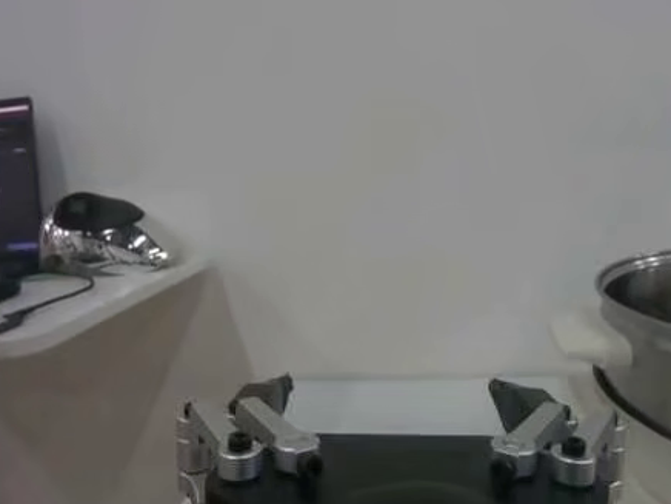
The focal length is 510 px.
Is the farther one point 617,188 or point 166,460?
point 166,460

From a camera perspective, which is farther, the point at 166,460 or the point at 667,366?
the point at 166,460

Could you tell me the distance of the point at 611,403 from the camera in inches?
13.57

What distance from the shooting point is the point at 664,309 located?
1.443 feet

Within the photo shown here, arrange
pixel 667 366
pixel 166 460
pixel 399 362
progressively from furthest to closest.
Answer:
1. pixel 166 460
2. pixel 399 362
3. pixel 667 366

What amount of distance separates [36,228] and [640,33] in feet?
2.922

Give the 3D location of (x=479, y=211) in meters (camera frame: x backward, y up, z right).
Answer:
(-0.689, 0.055, 0.200)

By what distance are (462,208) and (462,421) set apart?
0.924ft

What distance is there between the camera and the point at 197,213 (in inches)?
30.69

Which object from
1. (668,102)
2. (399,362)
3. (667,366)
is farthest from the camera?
(399,362)

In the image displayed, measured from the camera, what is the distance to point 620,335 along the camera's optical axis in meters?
0.332

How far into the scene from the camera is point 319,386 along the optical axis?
2.483 ft

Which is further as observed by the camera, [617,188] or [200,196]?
[200,196]

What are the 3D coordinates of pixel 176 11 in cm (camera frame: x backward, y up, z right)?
(-73.8, 33.9, -22.4)

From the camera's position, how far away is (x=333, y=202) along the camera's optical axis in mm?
732

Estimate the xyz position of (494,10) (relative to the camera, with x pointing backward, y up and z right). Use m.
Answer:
(-0.645, 0.312, 0.207)

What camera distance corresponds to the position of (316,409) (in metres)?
0.694

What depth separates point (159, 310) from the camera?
0.818 metres

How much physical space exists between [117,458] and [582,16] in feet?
3.224

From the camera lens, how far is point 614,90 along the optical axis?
24.74 inches

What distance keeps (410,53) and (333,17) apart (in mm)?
116

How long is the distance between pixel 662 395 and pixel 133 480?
0.863 metres

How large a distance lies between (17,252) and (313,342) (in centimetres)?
47.3
